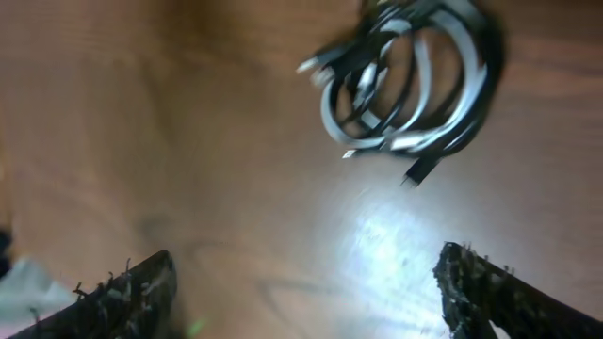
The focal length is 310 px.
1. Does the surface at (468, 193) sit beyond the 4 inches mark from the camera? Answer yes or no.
Yes.
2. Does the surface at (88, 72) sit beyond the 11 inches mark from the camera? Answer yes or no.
Yes.
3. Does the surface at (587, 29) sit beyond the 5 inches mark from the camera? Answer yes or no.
Yes.
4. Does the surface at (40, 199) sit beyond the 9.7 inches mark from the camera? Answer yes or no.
Yes.
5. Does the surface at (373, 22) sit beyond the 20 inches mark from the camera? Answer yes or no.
No.
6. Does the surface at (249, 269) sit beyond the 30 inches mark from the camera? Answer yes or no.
No.
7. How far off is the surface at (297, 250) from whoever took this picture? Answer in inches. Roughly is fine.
12
